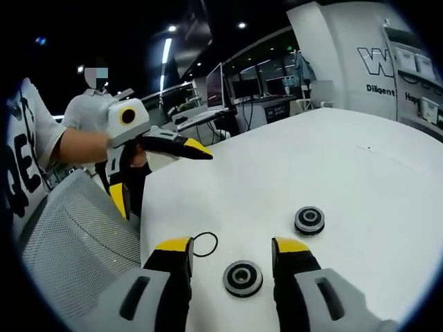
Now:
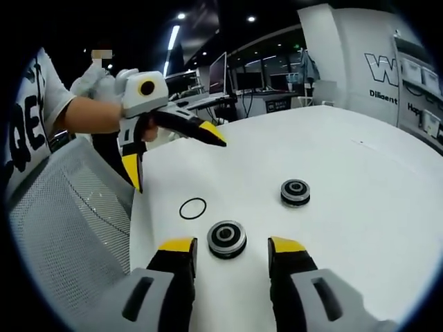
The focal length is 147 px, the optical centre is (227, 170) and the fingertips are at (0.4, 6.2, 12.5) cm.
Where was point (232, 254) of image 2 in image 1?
[248, 294]
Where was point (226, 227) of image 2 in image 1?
[242, 268]
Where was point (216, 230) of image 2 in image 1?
[231, 271]
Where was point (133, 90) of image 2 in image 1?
[116, 120]
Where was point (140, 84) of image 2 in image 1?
[121, 113]
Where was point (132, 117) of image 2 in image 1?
[118, 146]
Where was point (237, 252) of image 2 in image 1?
[254, 292]
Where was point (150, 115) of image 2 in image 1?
[136, 141]
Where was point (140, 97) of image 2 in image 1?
[122, 126]
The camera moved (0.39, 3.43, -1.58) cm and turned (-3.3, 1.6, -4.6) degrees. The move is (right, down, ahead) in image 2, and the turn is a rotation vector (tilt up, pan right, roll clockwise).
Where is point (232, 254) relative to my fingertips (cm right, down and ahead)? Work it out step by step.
Match in image 1: (248, 294)
Lens distortion: too large to triangulate
Depth ~ 13.0 cm
Right of the camera ~ 0.4 cm
Down from the camera ~ 8.4 cm
Offset = (right, down, depth) - fingertips = (0.4, 8.4, 13.0) - (0.4, 6.2, 12.5) = (0.0, 2.2, 0.5) cm
Between the fingers? no
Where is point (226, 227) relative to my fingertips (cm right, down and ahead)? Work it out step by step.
Match in image 1: (242, 268)
Lens distortion: too large to triangulate
Depth ~ 14.9 cm
Right of the camera ~ -0.1 cm
Down from the camera ~ 6.1 cm
Offset = (right, down, depth) - fingertips = (-0.1, 6.1, 14.9) - (0.4, 6.2, 12.5) = (-0.5, -0.1, 2.4) cm
Between the fingers? no
